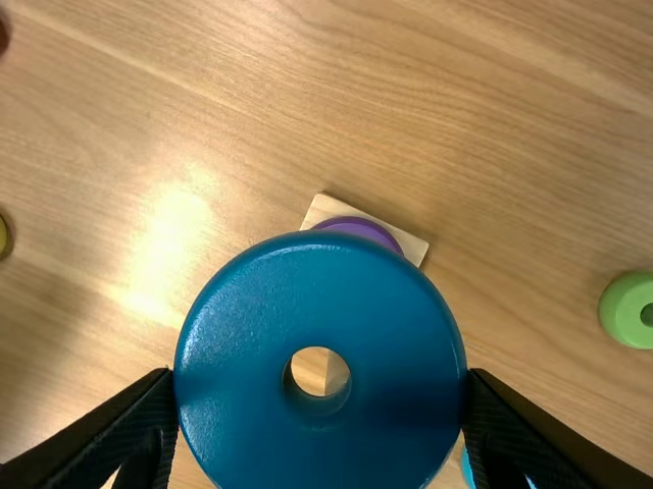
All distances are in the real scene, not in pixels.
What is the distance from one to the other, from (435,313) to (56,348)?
332 millimetres

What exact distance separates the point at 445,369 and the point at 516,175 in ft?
0.77

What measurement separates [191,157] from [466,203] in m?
0.20

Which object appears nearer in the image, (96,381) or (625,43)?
(625,43)

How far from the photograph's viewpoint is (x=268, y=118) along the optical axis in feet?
0.91

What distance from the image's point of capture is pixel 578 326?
0.948ft

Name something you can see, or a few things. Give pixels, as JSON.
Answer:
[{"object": "dark blue ring", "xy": [318, 324]}]

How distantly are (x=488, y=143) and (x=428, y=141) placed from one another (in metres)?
0.04

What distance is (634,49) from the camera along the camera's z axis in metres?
0.26

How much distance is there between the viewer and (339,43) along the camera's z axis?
10.50 inches

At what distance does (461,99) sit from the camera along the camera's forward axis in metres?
0.27

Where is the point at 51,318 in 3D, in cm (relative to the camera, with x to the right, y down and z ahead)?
(-21.0, 5.6, 30.6)

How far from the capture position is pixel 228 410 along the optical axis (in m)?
0.09

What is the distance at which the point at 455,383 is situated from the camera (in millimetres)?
84

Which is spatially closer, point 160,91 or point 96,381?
point 160,91

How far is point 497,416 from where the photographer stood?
6.8 centimetres

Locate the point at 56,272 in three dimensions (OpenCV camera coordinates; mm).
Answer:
(-202, 20, 301)

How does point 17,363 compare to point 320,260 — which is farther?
point 17,363
